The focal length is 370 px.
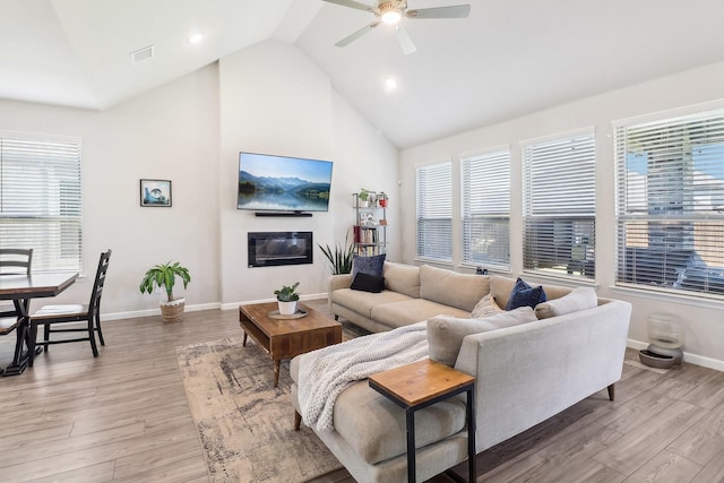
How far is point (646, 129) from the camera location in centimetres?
384

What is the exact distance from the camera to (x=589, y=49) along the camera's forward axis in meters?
3.73

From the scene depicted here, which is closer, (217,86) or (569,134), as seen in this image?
(569,134)

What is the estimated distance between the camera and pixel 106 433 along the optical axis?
2.43 meters

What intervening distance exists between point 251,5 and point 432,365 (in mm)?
4370

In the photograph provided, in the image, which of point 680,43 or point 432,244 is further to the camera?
point 432,244

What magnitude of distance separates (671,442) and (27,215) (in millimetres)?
6897

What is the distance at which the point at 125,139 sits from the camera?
205 inches

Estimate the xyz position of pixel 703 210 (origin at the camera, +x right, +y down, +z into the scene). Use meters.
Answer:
(3.21, -0.29, 3.47)

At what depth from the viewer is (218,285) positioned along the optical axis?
5.91 m

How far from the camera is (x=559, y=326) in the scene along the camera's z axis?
2211 millimetres

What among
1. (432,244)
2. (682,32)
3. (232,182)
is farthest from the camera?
(432,244)

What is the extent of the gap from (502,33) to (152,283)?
17.3ft

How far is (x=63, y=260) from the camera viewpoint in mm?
4945

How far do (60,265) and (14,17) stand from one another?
126 inches

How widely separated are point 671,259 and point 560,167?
1.57 metres

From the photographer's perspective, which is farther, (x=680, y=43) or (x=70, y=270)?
(x=70, y=270)

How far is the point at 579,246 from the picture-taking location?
4.46 m

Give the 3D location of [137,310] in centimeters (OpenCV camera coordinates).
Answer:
(-326, 100, 537)

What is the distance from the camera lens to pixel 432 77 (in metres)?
5.13

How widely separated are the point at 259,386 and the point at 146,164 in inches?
156

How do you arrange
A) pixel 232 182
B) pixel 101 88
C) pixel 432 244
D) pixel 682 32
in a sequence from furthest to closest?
pixel 432 244, pixel 232 182, pixel 101 88, pixel 682 32

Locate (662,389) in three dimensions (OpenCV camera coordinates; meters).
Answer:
(2.47, 1.22, 3.04)
